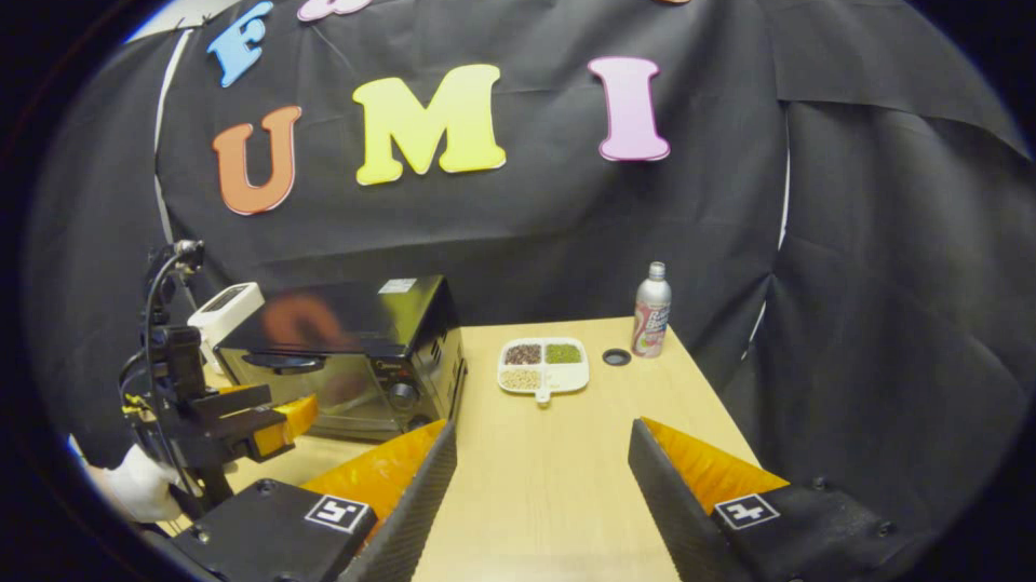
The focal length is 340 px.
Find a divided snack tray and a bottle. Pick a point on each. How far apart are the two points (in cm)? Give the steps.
Divided snack tray: at (560, 376), depth: about 57.0 cm
Bottle: at (656, 295), depth: about 57.2 cm
Offset across the image: about 22.9 cm
Depth offset = 57.2 - 57.0 = 0.2 cm
Distance = sqrt(offset across the image^2 + depth offset^2) = sqrt(22.9^2 + 0.2^2) = 22.9 cm
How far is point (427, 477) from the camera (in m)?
0.101
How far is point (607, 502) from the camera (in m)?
0.339
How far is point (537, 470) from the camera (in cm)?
39.9
